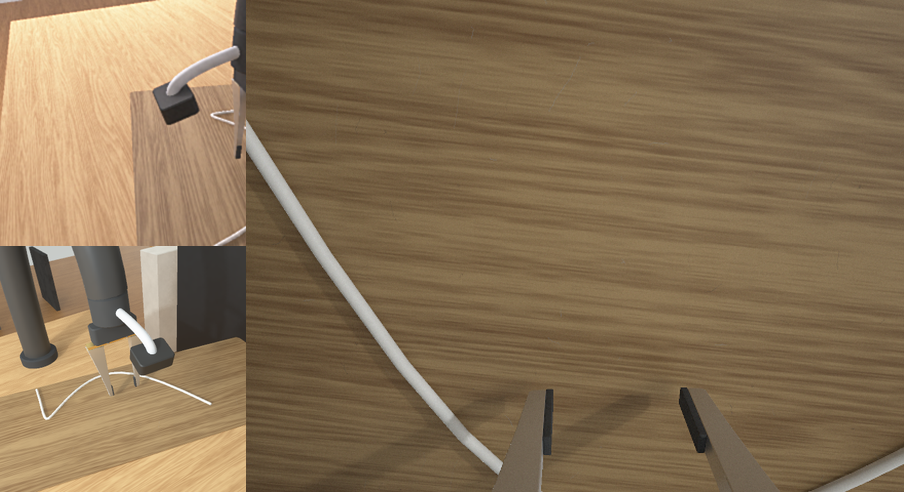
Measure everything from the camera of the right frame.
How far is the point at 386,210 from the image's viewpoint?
131 millimetres

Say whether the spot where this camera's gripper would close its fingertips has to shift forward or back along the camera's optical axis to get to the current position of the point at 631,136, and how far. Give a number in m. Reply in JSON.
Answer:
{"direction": "back", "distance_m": 0.019}

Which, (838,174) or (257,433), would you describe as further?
(257,433)

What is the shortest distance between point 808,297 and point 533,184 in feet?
0.342

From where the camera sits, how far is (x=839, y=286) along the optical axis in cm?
13.7

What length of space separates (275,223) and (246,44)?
0.181 feet

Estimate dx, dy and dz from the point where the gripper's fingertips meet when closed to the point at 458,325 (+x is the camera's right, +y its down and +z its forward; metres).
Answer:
(-0.058, -0.025, 0.003)

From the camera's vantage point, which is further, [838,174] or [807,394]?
[807,394]

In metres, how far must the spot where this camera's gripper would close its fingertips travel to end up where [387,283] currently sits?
0.091

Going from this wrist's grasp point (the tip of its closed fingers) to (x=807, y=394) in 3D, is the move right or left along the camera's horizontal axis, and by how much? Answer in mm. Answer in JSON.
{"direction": "right", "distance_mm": 75}

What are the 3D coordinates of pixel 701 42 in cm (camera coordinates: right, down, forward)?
(3.6, -5.9, 11.3)

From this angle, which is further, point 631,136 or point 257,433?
point 257,433

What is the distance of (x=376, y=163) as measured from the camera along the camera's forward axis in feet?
0.414

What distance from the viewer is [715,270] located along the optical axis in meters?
0.136

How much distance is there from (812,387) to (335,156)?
0.622ft

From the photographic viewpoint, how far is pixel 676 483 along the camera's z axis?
0.549 feet

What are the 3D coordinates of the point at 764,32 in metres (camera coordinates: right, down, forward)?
(0.054, -0.061, 0.112)

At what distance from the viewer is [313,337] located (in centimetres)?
14.7

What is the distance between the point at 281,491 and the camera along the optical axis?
0.568 feet

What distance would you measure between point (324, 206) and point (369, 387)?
73 mm

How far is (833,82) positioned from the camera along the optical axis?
0.380 ft

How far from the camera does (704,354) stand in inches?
5.77

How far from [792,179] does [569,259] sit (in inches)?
3.03

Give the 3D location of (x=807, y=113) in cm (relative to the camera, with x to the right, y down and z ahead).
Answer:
(7.0, -4.0, 11.9)

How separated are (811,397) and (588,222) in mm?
112
